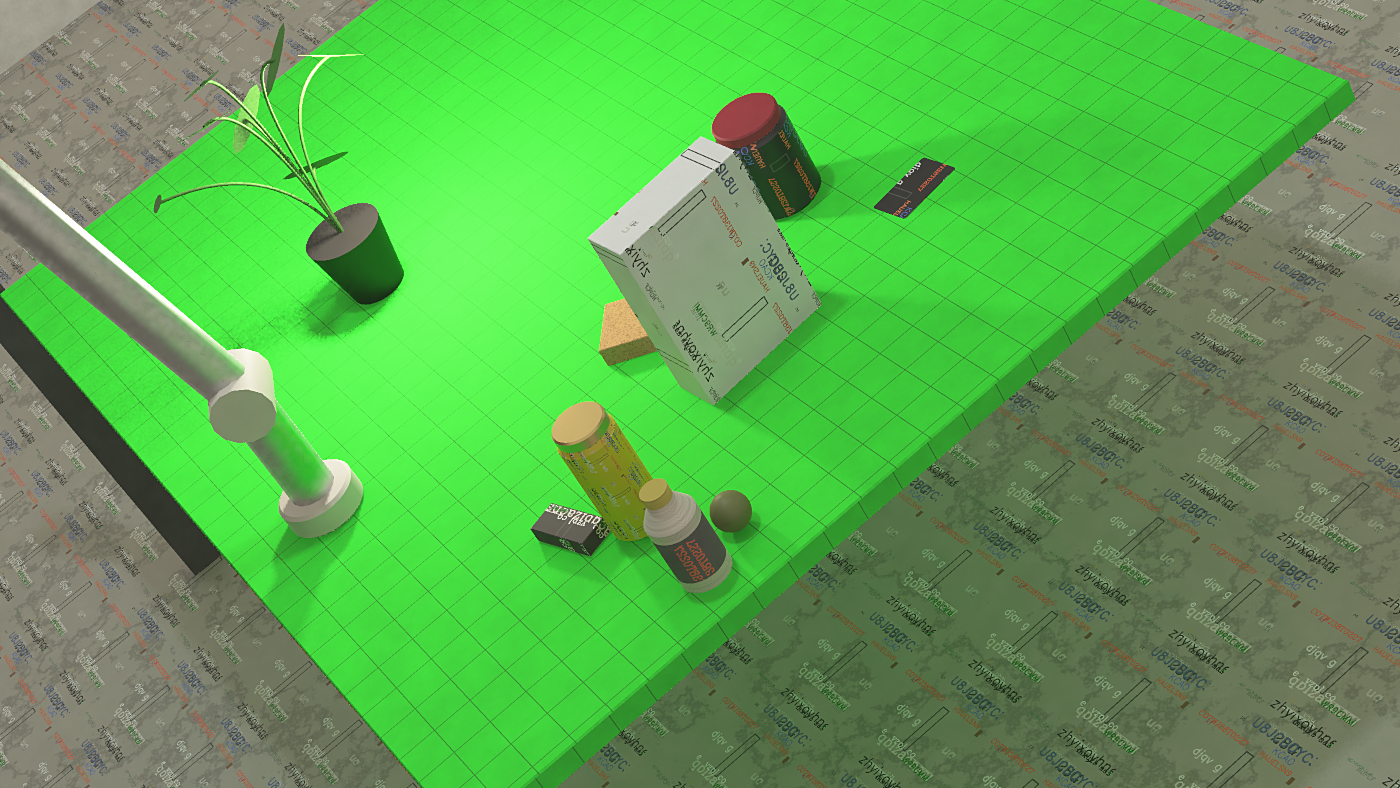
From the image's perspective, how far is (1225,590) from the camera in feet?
10.351

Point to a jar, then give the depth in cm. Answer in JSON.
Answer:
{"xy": [603, 466], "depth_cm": 262.6}

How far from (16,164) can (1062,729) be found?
3051mm

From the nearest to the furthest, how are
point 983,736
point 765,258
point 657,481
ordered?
point 657,481
point 765,258
point 983,736

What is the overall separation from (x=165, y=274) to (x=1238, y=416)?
1.416 metres

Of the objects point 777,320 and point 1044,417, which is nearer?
point 777,320

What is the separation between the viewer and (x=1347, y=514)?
3.155 metres

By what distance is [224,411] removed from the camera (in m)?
2.825

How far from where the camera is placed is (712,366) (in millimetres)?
2781

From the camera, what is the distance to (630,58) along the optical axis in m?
3.379

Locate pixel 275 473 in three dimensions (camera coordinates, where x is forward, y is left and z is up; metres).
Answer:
(2.905, 0.467, -0.087)

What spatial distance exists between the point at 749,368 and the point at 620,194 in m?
0.439

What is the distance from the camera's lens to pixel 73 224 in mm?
2701

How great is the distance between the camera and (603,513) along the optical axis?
267.6 cm

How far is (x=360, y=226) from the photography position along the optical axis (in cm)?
319.7

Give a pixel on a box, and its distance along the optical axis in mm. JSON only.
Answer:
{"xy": [570, 529], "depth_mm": 2726}

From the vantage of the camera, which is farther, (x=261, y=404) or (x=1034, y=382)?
(x=1034, y=382)

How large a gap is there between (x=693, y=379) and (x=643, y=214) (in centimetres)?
19.6

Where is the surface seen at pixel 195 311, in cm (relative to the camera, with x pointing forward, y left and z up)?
(341.0, 65.1, 10.7)
